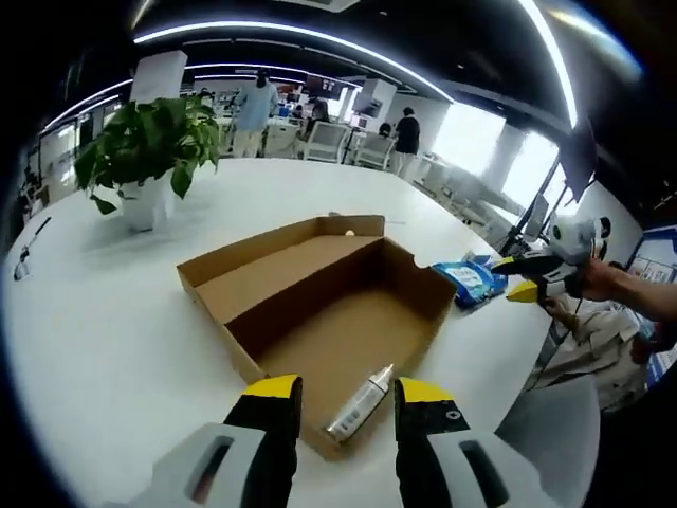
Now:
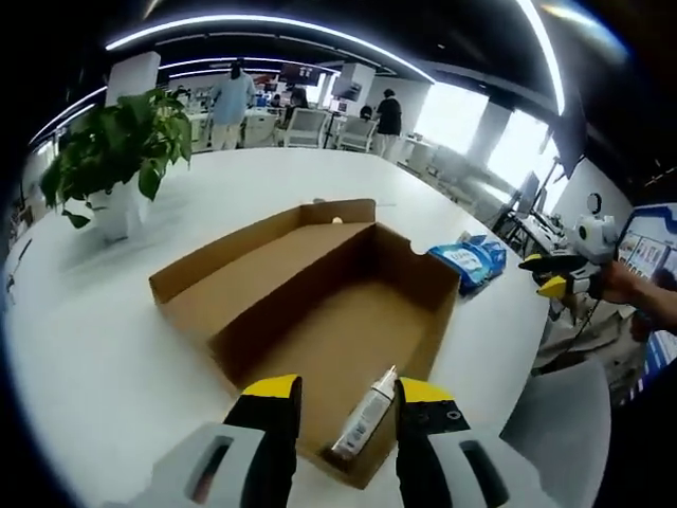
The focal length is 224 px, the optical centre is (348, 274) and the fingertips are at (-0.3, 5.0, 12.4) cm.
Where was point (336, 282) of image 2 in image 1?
[343, 288]
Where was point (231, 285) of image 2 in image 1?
[252, 280]
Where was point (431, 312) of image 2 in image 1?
[428, 320]
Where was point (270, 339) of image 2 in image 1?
[280, 331]
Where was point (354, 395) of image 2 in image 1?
[352, 387]
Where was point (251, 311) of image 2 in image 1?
[264, 305]
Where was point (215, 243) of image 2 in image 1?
[239, 243]
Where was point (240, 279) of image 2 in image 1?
[259, 276]
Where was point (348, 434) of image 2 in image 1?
[343, 419]
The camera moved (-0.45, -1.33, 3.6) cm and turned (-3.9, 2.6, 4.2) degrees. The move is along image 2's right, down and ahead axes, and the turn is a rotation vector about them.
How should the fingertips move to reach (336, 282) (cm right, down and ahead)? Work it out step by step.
Match in image 1: (343, 288)
Lens distortion: too large to triangulate
Estimated depth ~ 32.5 cm
Right of the camera ~ -1.7 cm
Down from the camera ~ 1.0 cm
Offset = (right, down, depth) - fingertips = (-1.7, 1.0, 32.5) - (-0.3, 5.0, 12.4) = (-1.4, -4.0, 20.1) cm
Between the fingers? no
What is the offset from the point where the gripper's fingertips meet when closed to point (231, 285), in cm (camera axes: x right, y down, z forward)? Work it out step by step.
Match in image 1: (252, 280)
Lens distortion: small
Corrected for the turn = (252, 280) rotated by (3.9, -2.6, -4.2) degrees = (240, 272)
Disparity in y = 272 - 285 = -13 px
Pixels from centre = 272 - 274 = -2 px
Depth = (focal length * move down - pixels from centre * move ahead) / disparity = (224 * (-1.33) - (-2) * 3.6) / (-13) = (-297.92 - (-7.2)) / (-13) = -290.72 / (-13) = 22.4 cm
Right of the camera ~ -13.1 cm
Down from the camera ~ 1.1 cm
Offset = (right, down, depth) - fingertips = (-13.1, 1.1, 22.4) - (-0.3, 5.0, 12.4) = (-12.8, -3.9, 10.0) cm
Between the fingers? no
